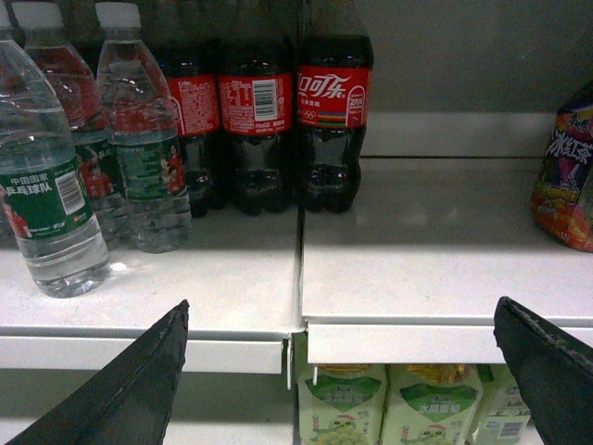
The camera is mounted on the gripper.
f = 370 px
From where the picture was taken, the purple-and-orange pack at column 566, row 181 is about 36 centimetres away.
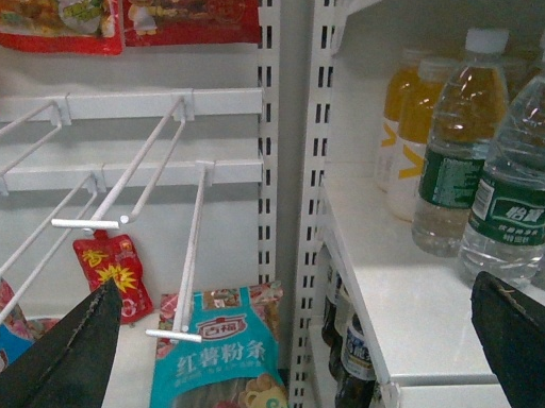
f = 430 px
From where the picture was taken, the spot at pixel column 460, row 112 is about 38 centimetres away.
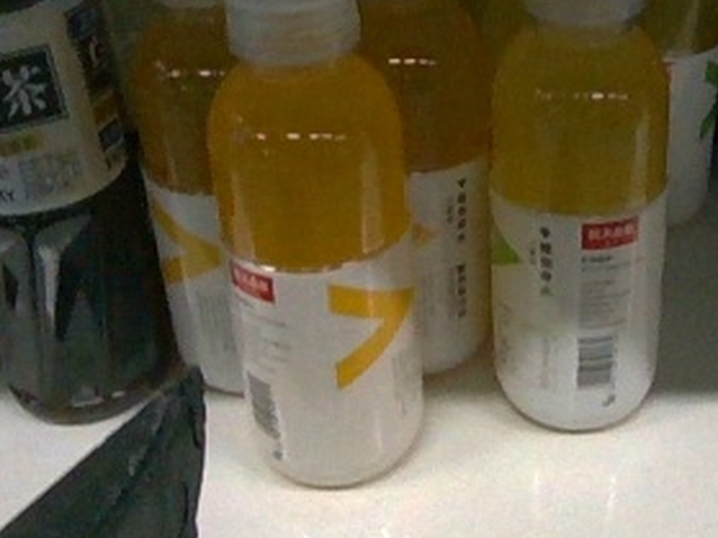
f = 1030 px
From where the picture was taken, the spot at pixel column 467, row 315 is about 42 centimetres away.
